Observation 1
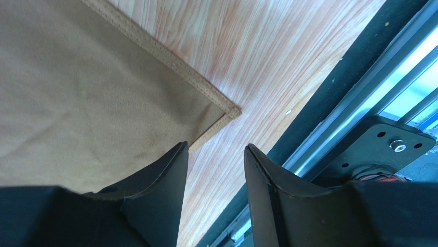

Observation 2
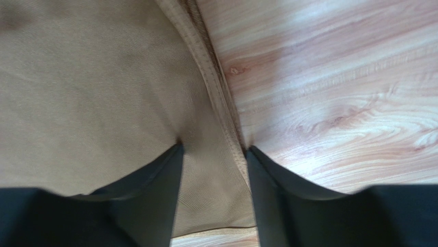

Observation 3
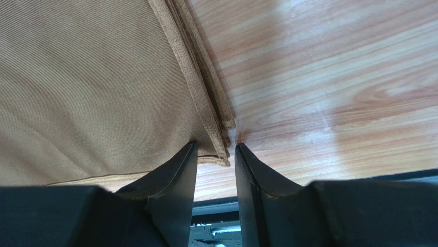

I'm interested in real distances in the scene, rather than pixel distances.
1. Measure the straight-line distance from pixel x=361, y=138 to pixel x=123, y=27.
5.9 inches
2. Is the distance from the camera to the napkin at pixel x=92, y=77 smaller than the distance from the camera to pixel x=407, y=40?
no
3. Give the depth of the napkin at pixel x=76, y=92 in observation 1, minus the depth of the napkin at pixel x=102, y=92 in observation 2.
0.9 inches
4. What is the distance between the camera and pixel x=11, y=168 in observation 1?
7.9 inches
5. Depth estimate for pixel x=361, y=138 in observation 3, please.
5.4 inches
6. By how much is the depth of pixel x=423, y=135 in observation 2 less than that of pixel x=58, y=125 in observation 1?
1.2 inches
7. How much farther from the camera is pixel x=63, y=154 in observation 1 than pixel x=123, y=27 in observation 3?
3.2 inches
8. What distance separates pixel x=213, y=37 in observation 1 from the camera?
5.1 inches
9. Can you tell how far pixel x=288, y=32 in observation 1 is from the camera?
5.0 inches
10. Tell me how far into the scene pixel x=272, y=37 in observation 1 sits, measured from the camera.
5.1 inches
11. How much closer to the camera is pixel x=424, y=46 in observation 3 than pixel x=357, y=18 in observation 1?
1.0 inches
